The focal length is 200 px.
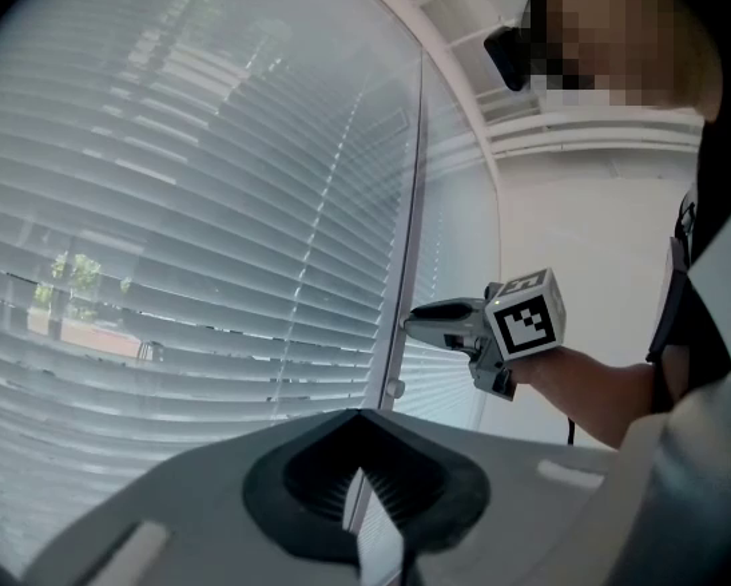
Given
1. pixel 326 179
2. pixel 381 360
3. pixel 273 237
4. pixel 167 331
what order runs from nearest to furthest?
pixel 167 331, pixel 273 237, pixel 326 179, pixel 381 360

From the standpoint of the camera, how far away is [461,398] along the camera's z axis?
683 mm

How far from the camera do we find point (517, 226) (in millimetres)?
1237

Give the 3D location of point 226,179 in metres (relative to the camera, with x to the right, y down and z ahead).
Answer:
(-0.135, -0.114, 0.161)

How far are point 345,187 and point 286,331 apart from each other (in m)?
0.212

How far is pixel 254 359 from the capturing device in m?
0.182

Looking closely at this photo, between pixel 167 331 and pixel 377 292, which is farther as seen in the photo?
pixel 377 292

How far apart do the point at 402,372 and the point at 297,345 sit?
23.3 cm

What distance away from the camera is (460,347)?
23.1cm

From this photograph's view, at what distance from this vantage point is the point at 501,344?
182 millimetres

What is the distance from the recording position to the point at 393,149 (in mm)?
361

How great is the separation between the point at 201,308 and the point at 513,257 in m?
1.570

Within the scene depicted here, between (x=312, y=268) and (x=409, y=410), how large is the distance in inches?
14.39

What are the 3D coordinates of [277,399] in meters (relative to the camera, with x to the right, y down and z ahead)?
(-0.098, 0.118, 0.196)

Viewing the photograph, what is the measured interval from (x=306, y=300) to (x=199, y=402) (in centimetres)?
15.5

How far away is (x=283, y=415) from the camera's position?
0.199 metres

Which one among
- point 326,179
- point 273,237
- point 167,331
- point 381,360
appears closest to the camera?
point 167,331

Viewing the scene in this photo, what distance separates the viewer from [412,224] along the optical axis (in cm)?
37.3

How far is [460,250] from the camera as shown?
2.060 ft

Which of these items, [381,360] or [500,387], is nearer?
[500,387]

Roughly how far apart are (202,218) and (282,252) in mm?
87

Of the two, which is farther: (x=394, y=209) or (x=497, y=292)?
(x=394, y=209)

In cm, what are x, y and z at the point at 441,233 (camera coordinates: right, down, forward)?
(20.3, -15.9, 51.5)
